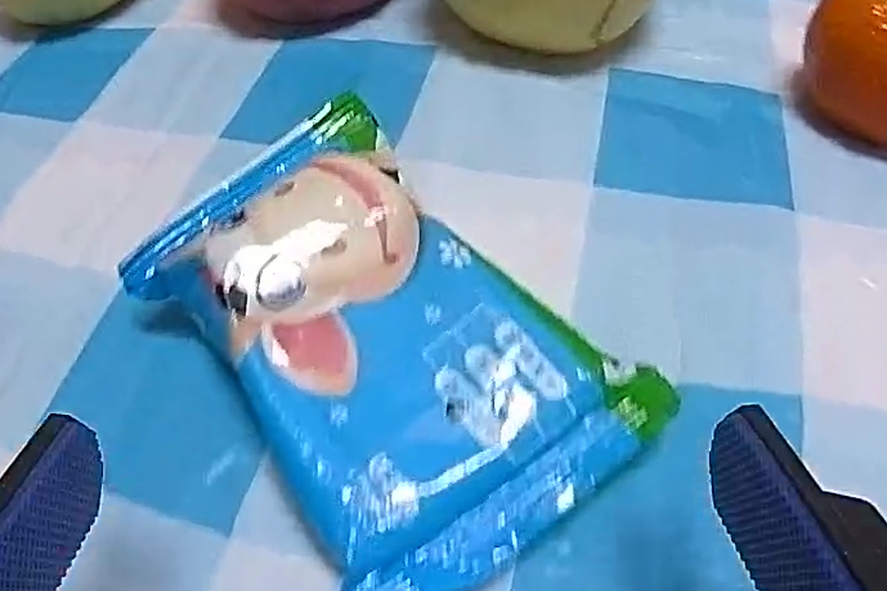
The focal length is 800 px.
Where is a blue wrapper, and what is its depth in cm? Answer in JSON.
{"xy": [439, 417], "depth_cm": 14.1}
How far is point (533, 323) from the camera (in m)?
0.150
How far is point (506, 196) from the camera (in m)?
0.209
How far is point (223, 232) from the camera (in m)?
0.164
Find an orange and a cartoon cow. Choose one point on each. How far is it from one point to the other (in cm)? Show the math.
Orange: pixel (882, 62), depth ≈ 19.2 cm
Cartoon cow: pixel (331, 237), depth ≈ 16.3 cm
Offset in the image plane ≈ 15.5 cm
Depth offset = 19.2 − 16.3 = 2.9 cm
Total distance = √(offset in the image plane² + depth offset²) = √(15.5² + 2.9²) = 15.8 cm
